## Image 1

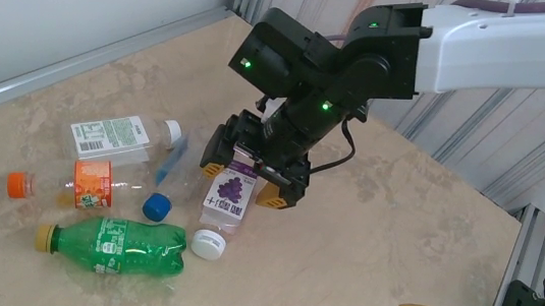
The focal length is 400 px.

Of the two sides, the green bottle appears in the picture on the left.
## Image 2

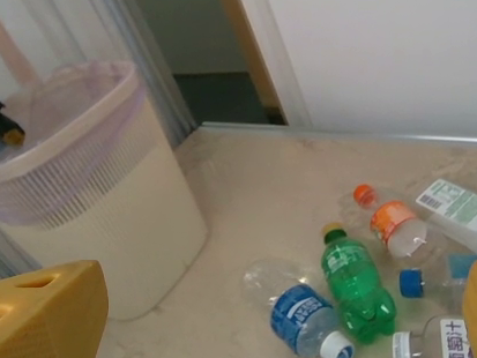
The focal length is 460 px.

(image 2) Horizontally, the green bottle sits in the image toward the right.
